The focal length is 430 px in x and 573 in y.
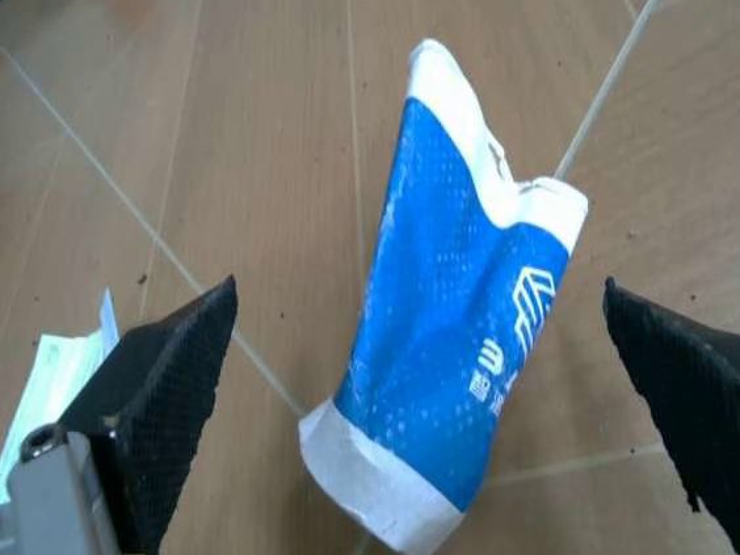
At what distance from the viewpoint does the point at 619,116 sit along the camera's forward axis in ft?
0.614

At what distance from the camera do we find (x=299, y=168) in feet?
0.832

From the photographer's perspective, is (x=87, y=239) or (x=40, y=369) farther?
(x=87, y=239)

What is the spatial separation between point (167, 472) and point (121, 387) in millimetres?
16

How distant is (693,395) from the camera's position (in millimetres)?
86

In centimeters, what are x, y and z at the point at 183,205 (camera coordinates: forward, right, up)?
(28.5, -12.5, 3.6)

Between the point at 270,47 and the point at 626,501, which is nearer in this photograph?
the point at 626,501

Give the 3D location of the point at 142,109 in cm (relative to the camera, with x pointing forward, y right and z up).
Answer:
(35.6, -19.0, 10.5)

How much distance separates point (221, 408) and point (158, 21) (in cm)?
33.1

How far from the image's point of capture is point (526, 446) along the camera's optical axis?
152mm

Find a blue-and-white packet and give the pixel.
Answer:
(446, 365)

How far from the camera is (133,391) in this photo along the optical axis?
77mm

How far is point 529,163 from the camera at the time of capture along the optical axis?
0.643 feet

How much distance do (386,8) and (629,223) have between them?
0.605 feet

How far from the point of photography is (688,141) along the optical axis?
6.76 inches

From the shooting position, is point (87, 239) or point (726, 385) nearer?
point (726, 385)

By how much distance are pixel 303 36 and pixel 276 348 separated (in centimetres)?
18.0

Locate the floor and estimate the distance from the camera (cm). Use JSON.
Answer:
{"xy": [248, 142], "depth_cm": 28.2}

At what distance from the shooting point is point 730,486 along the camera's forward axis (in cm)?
7.7
